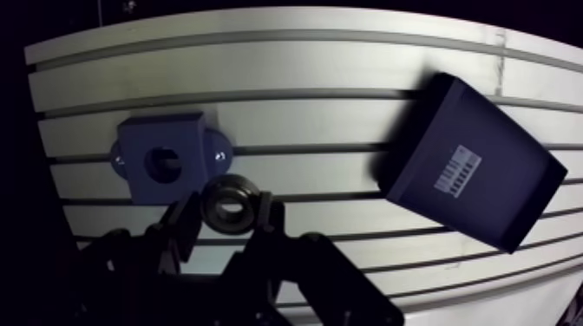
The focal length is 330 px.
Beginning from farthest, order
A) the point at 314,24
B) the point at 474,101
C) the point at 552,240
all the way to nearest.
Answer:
the point at 552,240
the point at 474,101
the point at 314,24

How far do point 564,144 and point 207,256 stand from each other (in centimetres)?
45.5

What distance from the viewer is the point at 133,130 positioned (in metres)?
0.26

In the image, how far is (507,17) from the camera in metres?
0.25

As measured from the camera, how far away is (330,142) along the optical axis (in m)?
0.29

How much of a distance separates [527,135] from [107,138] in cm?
42.1

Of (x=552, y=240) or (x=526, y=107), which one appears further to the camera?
(x=552, y=240)

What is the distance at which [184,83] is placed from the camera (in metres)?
0.27

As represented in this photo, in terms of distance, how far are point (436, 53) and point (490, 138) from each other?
10.7 cm

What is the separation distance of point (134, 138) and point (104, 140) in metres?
0.05

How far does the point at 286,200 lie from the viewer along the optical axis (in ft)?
1.06

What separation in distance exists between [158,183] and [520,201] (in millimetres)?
398

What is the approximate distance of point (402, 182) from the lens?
0.917ft

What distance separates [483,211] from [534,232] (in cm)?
12.8

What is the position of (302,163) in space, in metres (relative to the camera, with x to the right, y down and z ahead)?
(0.013, -0.008, 0.303)

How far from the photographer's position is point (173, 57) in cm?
25.6

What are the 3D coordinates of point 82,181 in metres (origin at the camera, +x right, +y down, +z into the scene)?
(-0.215, 0.010, 0.301)

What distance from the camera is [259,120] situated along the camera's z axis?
0.934 ft

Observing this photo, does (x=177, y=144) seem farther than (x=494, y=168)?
No

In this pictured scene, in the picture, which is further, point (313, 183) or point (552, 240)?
point (552, 240)

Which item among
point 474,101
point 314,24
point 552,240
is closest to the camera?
point 314,24

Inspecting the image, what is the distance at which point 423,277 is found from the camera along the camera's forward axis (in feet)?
1.23

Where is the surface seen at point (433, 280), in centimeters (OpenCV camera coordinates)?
(18.5, 13.8, 37.8)
